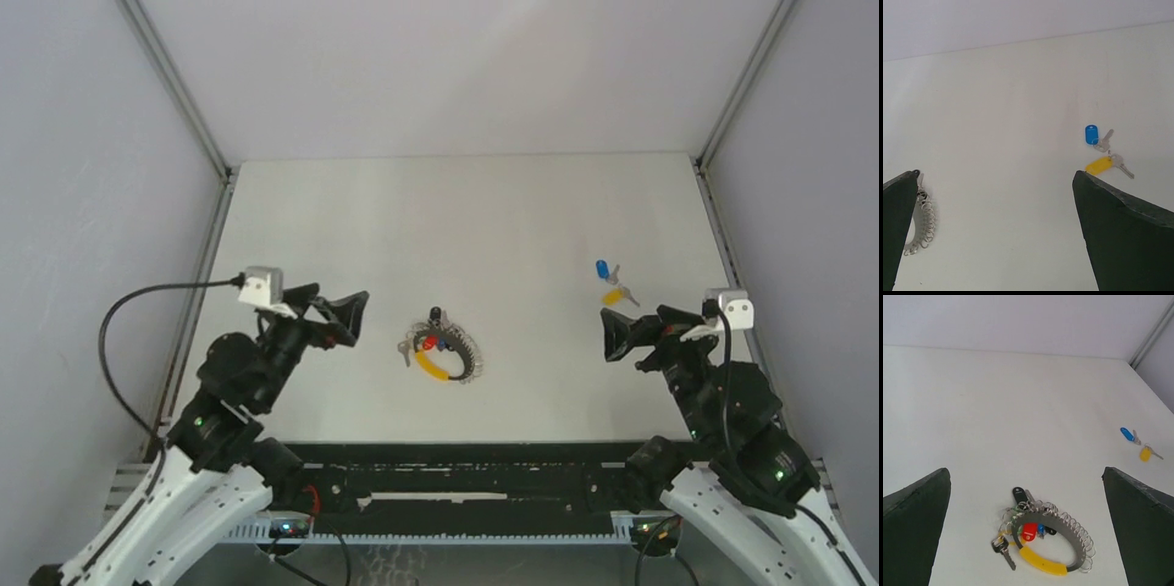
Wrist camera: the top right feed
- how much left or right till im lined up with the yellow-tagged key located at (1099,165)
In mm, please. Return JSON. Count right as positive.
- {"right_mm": 175}
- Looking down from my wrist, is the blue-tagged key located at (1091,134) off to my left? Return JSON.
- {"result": false}
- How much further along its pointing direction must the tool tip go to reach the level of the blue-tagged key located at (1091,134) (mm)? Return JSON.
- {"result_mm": 237}
